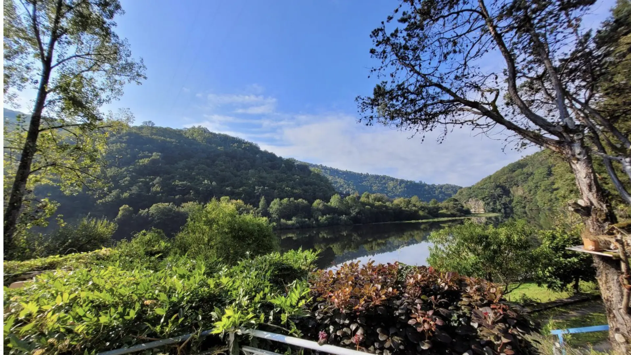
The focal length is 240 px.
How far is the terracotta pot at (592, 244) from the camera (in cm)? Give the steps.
Endpoints: (582, 238), (600, 248)
Real span ≈ 25.0 cm
Span in the image = √((600 − 582)² + (248 − 238)²) = 21 px
Distance = focal length × real span / span in the image = 240 × 25.0 / 21 = 285.7 cm
